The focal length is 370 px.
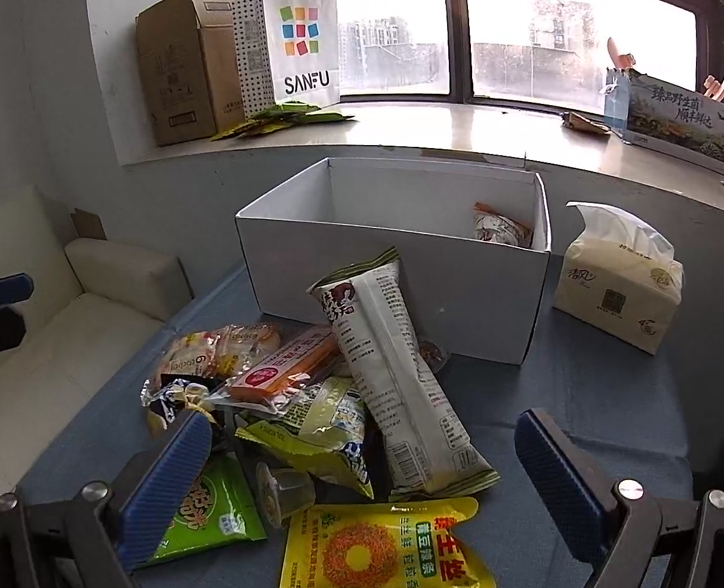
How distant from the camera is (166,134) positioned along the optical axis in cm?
81.1

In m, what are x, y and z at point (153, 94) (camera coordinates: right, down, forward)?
(-0.543, -0.530, 0.744)

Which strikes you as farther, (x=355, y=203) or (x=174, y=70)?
(x=174, y=70)

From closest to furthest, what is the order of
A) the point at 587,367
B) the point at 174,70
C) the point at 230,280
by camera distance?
the point at 587,367 < the point at 230,280 < the point at 174,70

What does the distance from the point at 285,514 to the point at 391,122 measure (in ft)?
2.195

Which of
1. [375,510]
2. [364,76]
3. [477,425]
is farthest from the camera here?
[364,76]

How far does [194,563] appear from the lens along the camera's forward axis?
18.7 centimetres

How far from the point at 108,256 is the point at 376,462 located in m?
1.043

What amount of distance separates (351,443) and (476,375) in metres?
0.148

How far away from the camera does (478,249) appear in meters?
0.267

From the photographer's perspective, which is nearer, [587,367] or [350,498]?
[350,498]

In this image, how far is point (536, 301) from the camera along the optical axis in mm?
273

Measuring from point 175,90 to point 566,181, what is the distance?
86.8 centimetres

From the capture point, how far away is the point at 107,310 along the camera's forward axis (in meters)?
0.920

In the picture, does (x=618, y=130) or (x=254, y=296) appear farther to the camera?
(x=618, y=130)

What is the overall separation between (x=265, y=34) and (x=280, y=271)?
26.85 inches

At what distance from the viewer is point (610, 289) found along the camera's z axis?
309 mm

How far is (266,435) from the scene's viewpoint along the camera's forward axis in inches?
9.31

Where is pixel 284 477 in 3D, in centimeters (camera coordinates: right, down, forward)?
(-5.2, 12.2, 21.9)

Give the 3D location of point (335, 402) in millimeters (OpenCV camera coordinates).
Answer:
(-18, 72, 237)

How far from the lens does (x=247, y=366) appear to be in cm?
32.4

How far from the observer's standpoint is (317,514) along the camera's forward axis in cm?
21.6

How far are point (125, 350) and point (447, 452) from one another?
0.854 meters
